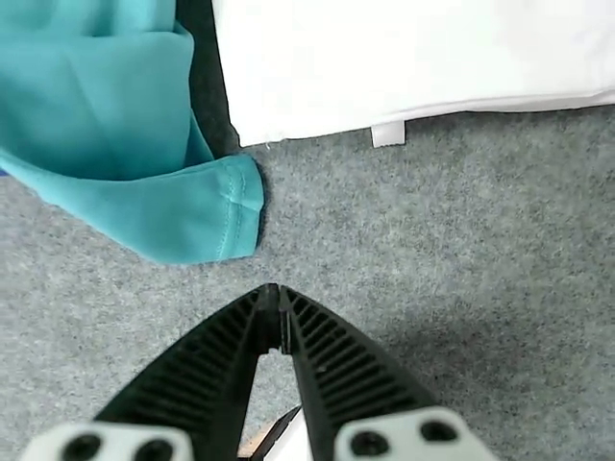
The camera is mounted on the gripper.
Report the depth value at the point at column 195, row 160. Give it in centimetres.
18.5cm.

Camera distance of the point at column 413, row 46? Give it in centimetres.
17.1cm.

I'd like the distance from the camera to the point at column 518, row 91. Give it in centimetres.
16.9cm.

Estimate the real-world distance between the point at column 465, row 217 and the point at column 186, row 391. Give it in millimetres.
158mm.

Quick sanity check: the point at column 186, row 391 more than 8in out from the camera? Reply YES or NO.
NO.

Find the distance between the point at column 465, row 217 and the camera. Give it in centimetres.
20.4cm.

